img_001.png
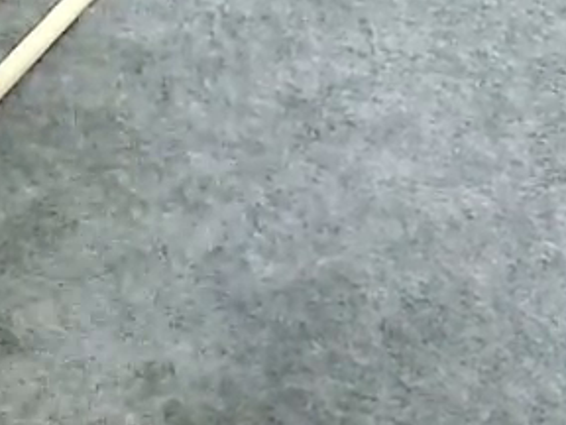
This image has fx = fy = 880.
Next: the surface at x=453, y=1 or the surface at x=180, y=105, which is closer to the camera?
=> the surface at x=180, y=105
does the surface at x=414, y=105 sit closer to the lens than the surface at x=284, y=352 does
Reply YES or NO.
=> NO
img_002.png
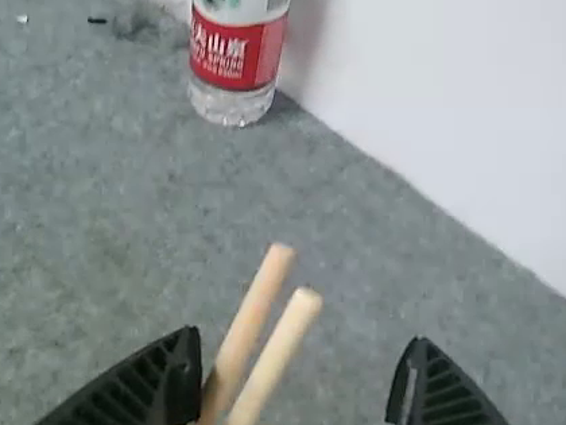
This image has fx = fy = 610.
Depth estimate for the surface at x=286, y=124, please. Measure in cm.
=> about 49.4 centimetres
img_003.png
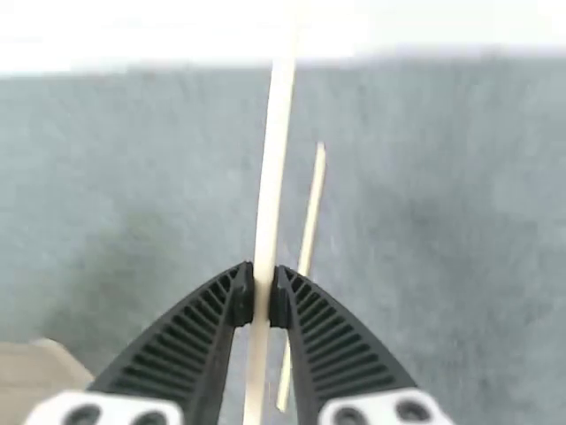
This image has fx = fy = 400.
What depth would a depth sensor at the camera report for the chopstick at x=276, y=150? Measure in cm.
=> about 12.7 centimetres
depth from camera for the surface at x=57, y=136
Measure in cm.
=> about 36.3 centimetres
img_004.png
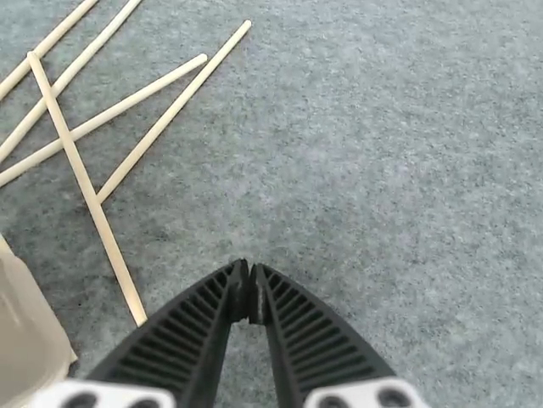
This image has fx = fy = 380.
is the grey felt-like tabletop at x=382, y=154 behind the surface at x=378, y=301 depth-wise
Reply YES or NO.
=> YES
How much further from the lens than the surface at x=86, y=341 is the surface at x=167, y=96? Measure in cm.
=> about 7.4 centimetres
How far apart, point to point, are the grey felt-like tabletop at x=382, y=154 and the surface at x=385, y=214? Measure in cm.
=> about 4.5 centimetres
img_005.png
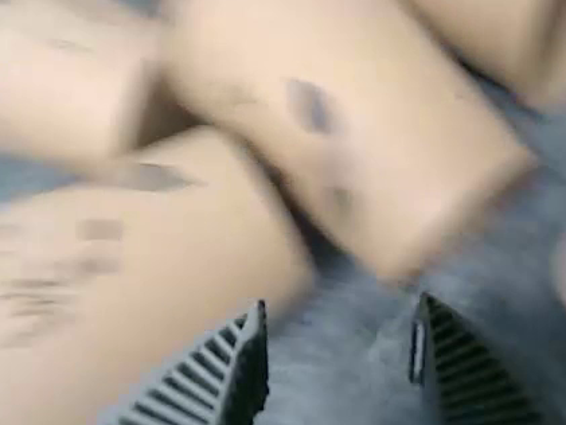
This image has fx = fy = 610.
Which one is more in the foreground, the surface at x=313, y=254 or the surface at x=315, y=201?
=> the surface at x=315, y=201
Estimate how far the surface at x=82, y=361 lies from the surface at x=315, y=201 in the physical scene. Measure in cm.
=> about 6.3 centimetres
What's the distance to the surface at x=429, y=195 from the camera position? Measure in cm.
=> about 13.1 centimetres
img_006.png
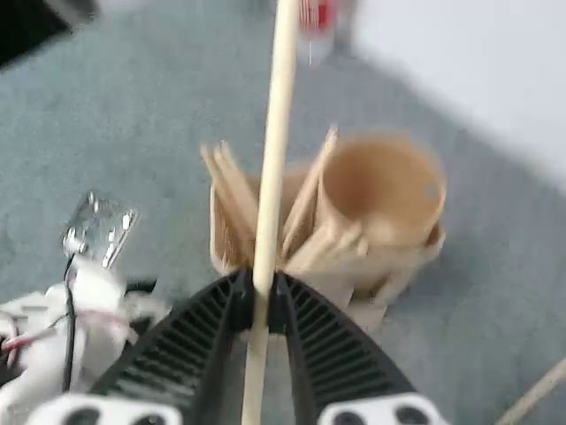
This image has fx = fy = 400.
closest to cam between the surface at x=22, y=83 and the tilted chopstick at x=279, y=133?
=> the tilted chopstick at x=279, y=133
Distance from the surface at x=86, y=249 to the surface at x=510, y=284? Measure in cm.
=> about 43.2 centimetres
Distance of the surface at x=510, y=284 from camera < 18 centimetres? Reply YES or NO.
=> NO
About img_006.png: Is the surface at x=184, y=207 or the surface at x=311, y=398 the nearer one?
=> the surface at x=311, y=398
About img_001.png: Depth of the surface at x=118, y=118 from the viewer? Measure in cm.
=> about 22.0 centimetres
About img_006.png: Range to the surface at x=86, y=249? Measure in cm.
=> about 41.8 centimetres
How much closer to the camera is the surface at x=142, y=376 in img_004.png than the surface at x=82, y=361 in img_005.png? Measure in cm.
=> 4.6 centimetres
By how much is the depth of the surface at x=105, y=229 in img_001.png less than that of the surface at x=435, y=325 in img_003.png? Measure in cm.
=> 8.2 centimetres
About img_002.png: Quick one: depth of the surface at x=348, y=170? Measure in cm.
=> about 47.0 centimetres
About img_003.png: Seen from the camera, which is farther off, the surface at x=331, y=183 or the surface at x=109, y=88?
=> the surface at x=109, y=88
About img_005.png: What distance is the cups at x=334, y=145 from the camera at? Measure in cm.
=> about 14.2 centimetres
